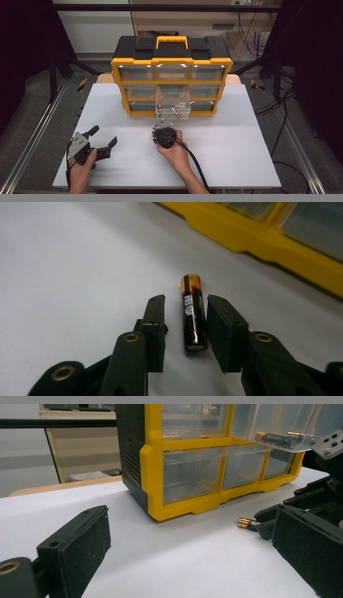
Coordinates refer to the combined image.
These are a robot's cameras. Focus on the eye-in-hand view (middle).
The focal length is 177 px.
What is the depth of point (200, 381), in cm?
9.5
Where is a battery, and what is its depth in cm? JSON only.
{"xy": [192, 318], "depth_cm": 8.9}
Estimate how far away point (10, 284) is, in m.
0.12
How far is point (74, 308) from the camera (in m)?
0.12
